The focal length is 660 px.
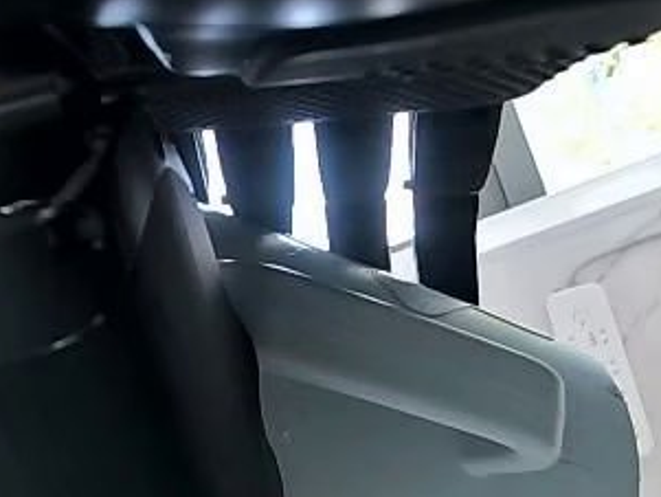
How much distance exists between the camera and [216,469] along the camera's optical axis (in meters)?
0.079

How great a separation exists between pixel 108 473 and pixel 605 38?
0.066m

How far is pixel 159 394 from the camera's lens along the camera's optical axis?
0.072 m

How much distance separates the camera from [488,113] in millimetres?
146

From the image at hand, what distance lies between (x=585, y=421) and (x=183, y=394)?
97mm

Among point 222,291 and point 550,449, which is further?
point 550,449

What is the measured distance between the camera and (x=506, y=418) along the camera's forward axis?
12.4cm

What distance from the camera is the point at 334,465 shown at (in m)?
0.117

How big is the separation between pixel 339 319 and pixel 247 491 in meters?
0.039

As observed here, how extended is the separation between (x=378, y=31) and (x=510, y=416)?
3.42 inches

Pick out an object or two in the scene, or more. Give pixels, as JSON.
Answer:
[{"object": "handle", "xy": [521, 405]}]

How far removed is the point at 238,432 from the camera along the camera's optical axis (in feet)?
0.281

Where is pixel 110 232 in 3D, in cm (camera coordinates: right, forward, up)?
(-2.2, 6.6, 0.2)

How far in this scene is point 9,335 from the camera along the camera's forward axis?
63 mm

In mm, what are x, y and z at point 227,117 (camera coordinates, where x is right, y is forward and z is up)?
(-16, 100, 20)

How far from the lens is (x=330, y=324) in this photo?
115 mm

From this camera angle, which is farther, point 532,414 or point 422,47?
point 532,414

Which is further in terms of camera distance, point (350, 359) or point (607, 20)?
point (350, 359)
